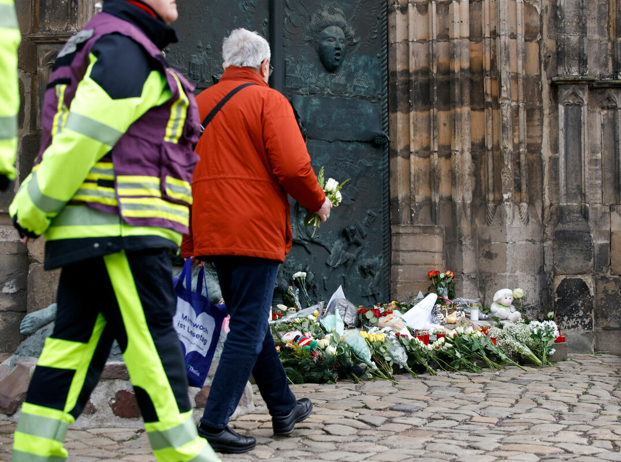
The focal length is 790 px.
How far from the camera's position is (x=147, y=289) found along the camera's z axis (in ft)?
7.98

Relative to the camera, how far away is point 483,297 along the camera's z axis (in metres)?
8.38

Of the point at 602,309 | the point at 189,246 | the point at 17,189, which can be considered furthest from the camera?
the point at 602,309

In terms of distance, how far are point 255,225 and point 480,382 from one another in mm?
2884

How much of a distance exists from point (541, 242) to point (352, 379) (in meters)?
3.65

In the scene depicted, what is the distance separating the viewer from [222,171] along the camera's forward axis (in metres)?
3.52

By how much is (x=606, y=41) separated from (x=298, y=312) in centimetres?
443

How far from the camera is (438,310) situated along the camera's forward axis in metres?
7.55

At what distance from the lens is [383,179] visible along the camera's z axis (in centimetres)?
849

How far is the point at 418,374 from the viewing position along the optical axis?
6.04 meters

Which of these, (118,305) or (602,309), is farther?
(602,309)

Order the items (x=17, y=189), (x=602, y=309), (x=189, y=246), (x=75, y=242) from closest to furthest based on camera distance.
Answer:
(x=75, y=242) → (x=189, y=246) → (x=17, y=189) → (x=602, y=309)

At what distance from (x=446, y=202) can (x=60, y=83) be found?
6.40m

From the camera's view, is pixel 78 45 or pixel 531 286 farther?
pixel 531 286

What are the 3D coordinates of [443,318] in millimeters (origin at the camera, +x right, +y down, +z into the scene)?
(1248, 818, 7398)

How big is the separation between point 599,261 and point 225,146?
5963 millimetres

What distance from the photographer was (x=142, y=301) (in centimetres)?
242

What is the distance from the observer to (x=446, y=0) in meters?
8.54

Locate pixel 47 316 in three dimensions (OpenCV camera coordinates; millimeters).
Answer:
(-1523, 496, 4574)

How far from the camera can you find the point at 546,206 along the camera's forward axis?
8.41 metres

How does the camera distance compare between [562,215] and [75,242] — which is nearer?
[75,242]

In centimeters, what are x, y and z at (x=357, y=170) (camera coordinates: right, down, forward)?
(49, -64, 832)

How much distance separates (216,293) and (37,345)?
3.42 ft
